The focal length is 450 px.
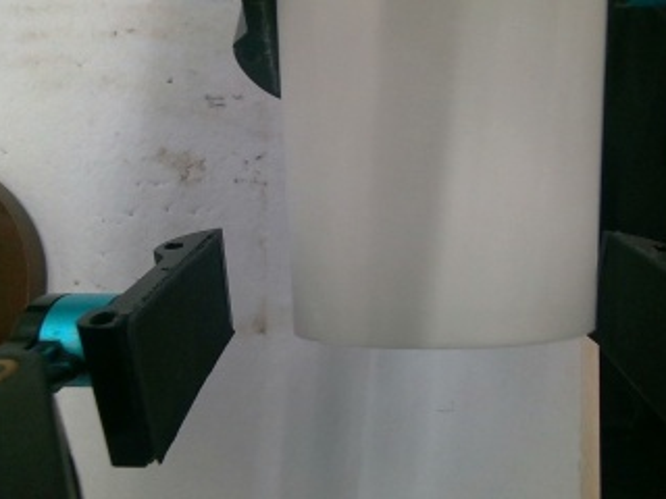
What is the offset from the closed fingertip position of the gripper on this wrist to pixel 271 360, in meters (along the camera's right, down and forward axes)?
(-0.044, 0.039, 0.080)

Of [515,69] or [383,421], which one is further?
[383,421]

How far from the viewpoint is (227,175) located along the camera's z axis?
0.20m

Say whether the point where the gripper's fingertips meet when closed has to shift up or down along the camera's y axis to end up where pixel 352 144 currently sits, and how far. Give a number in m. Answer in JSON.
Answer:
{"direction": "up", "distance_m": 0.024}

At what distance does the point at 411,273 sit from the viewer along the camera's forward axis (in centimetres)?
7.1

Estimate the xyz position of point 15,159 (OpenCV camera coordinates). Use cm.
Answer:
(-13.1, -3.7, 19.6)

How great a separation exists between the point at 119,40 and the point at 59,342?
0.554 ft

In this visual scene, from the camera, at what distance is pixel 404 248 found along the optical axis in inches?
2.80

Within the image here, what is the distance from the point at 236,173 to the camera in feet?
0.64

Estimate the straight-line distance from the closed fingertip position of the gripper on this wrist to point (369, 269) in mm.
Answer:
42

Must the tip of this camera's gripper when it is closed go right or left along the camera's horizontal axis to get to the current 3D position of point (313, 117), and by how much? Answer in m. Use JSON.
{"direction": "left", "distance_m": 0.022}

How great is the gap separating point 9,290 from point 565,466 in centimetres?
24.1

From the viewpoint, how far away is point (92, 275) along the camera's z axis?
0.19 metres

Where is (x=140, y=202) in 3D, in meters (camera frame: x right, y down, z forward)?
(-0.080, -0.020, 0.196)

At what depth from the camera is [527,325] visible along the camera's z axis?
0.07m

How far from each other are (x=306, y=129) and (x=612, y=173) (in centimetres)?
27.7

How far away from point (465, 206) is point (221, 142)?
0.15 m

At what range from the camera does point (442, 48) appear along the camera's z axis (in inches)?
2.65

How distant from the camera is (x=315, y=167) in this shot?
90mm

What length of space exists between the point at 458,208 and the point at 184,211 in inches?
5.92

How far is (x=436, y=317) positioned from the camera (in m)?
0.07

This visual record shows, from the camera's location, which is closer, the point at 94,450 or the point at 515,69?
the point at 515,69

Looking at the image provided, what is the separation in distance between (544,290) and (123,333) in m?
0.06

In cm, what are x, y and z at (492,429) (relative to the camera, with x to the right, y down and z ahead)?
(7.0, 7.8, 19.1)

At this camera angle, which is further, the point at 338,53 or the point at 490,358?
the point at 490,358
